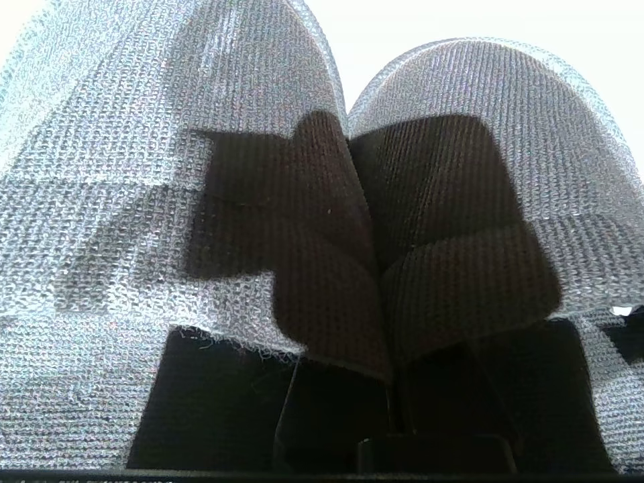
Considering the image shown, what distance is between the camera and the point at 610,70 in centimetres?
36.9

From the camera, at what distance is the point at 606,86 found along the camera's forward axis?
374 millimetres

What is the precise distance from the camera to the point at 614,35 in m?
0.359

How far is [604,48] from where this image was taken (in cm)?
36.3
